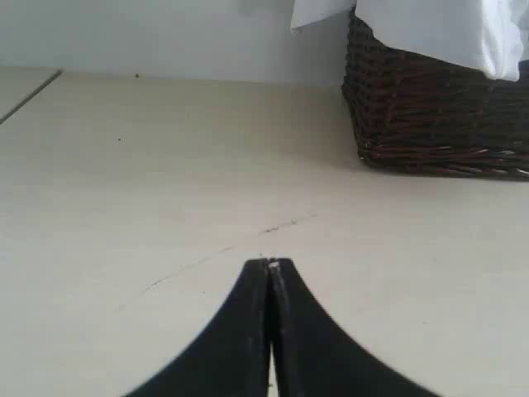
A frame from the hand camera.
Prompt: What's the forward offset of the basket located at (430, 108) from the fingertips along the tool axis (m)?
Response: 0.320

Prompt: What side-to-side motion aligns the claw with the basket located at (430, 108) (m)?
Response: right: 0.171

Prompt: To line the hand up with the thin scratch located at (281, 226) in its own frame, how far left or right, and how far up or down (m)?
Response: right: 0.016 / down: 0.107

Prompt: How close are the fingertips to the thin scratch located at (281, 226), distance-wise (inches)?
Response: 10.8

